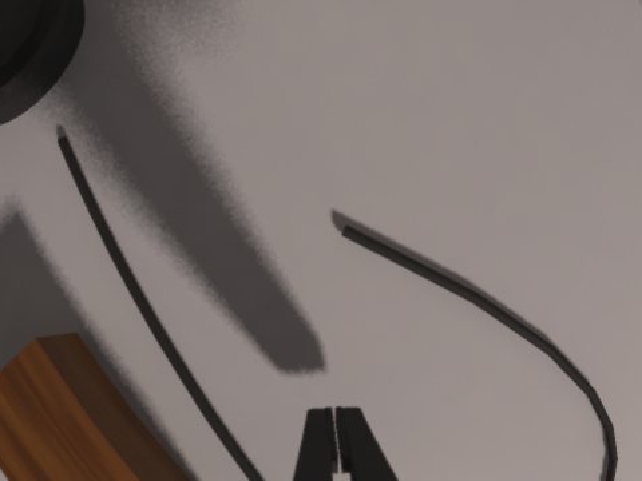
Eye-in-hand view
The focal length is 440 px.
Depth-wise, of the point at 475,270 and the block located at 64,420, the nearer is the block located at 64,420.
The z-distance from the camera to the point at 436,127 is 169 mm.
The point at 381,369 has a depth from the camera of 155 mm.
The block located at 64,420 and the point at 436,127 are 172 mm apart.
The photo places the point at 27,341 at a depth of 146 mm.
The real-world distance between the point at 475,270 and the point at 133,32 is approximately 174 mm.
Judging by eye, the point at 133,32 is 166 mm from the camera.
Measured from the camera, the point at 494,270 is 163 mm away.
